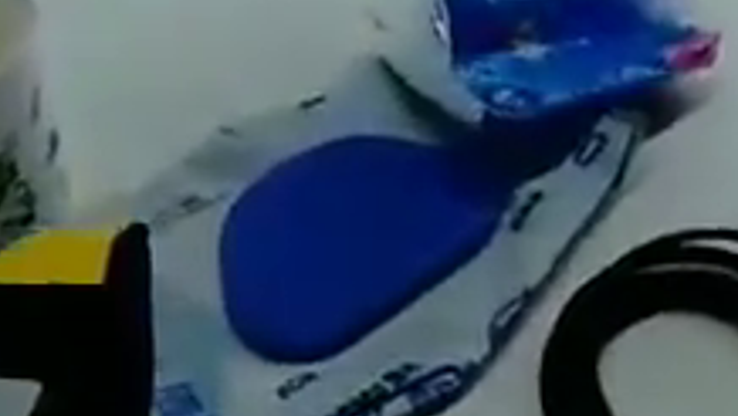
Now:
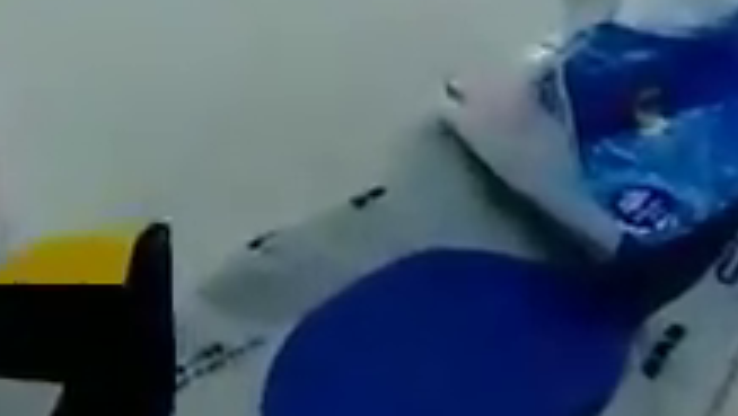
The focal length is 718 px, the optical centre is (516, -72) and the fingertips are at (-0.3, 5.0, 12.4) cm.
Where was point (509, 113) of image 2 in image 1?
[415, 35]
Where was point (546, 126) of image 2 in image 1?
[438, 40]
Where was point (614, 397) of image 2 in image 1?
[485, 248]
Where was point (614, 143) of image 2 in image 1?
[492, 59]
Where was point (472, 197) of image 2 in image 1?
[391, 104]
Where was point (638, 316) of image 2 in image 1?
[509, 188]
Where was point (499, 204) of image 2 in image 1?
[410, 107]
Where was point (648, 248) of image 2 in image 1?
[505, 124]
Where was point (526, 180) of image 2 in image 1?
[424, 82]
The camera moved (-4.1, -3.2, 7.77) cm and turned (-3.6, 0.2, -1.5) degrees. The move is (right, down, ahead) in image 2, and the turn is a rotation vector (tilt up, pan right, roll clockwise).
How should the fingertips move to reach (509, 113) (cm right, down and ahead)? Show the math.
Same point in image 1: (415, 35)
Lens distortion: small
Without the rotation = (415, 35) rotated by (3.6, -0.2, 1.5) degrees = (411, -13)
Shift in y = -13 − 113 = -126 px
Pixels from centre = -13 − (-72) = 59 px
Depth = (focal length × move down − pixels from centre × move ahead) / shift = (718 × (-3.2) − 59 × 7.77) / (-126) = (-2297.6 − 458.43) / (-126) = -2756.03 / (-126) = 21.9 cm
Right of the camera ≈ -0.2 cm
Down from the camera ≈ 5.8 cm
Offset = (right, down, depth) − fingertips = (-0.2, 5.8, 21.9) − (-0.3, 5.0, 12.4) = (0.1, 0.8, 9.5) cm
Between the fingers? no
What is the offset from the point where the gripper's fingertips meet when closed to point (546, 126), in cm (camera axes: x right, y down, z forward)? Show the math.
Same point in image 1: (438, 40)
Lens distortion: small
Without the rotation = (438, 40) rotated by (3.6, -0.2, 1.5) degrees = (434, -8)
Shift in y = -8 − 126 = -134 px
Pixels from centre = -8 − (-72) = 64 px
Depth = (focal length × move down − pixels from centre × move ahead) / shift = (718 × (-3.2) − 64 × 7.77) / (-134) = (-2297.6 − 497.28) / (-134) = -2794.88 / (-134) = 20.9 cm
Right of the camera = (x − centre x) × depth / focal length = (546 − 516) × 20.9 / 718 = 0.9 cm
Down from the camera = (y − centre y) × depth / focal length = (126 − (-72)) × 20.9 / 718 = 5.8 cm
Offset = (right, down, depth) − fingertips = (0.9, 5.8, 20.9) − (-0.3, 5.0, 12.4) = (1.2, 0.8, 8.5) cm
Between the fingers? no
